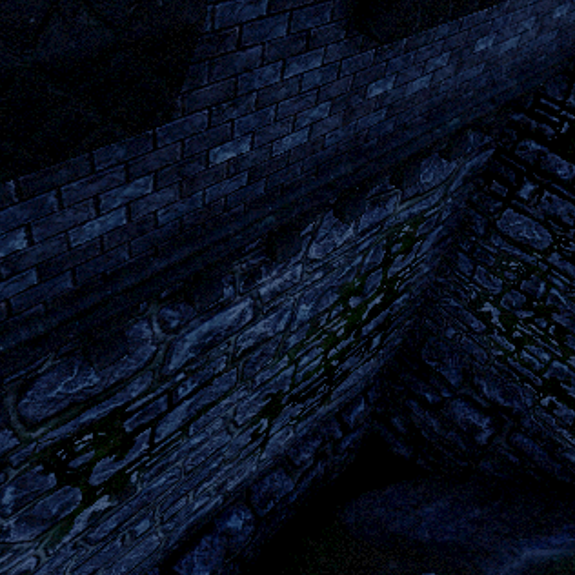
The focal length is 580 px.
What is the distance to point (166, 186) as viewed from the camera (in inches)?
133

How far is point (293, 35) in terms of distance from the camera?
331 cm

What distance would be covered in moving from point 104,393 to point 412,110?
3742mm

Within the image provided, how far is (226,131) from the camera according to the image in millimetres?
3442

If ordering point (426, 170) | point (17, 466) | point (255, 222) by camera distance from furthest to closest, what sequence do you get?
point (426, 170), point (17, 466), point (255, 222)

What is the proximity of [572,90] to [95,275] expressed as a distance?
6965 mm

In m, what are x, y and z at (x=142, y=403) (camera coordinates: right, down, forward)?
(-1.48, 1.13, 5.99)

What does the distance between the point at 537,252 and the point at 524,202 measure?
0.83 metres

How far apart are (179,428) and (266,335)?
1491 millimetres

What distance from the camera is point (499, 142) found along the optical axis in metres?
8.78

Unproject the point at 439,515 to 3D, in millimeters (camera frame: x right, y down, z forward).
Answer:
(2795, 4162, 11560)

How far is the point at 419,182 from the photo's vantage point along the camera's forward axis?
757 centimetres

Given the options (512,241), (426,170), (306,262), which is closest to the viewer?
(306,262)

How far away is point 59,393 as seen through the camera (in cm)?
485

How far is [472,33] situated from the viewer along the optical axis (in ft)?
16.0

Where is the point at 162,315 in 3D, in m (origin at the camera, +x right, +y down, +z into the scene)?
(-1.12, 0.22, 5.21)

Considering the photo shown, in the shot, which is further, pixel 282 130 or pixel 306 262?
pixel 306 262

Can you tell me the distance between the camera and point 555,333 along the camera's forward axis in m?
9.77

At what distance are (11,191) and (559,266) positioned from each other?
27.7 ft

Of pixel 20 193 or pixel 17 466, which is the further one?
pixel 17 466

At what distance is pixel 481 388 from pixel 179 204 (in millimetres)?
9271

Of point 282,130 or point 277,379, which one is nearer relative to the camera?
point 282,130

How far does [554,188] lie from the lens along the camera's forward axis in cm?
854
